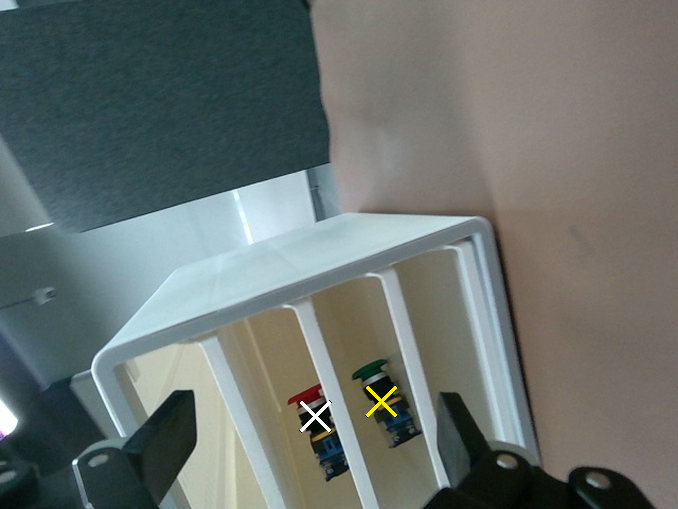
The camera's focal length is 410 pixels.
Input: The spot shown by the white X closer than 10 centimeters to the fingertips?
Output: No.
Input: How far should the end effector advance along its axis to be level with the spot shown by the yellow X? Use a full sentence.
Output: Along the gripper's pointing direction, the spot shown by the yellow X lies ahead of the fingertips by 21.8 centimeters.
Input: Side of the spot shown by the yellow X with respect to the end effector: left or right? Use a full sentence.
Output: In the photo, the spot shown by the yellow X is found to the right of the gripper.
